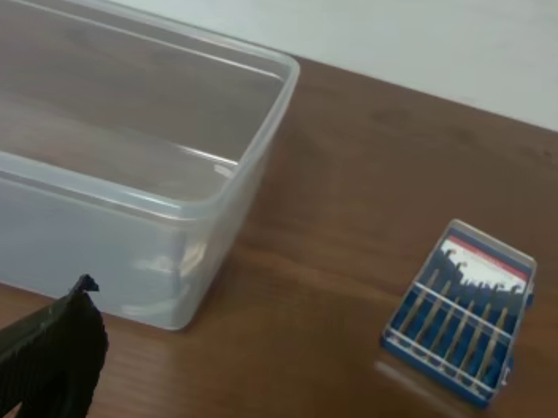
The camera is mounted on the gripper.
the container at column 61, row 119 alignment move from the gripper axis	223 millimeters left / 75 millimeters down
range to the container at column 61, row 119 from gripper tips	381 millimeters
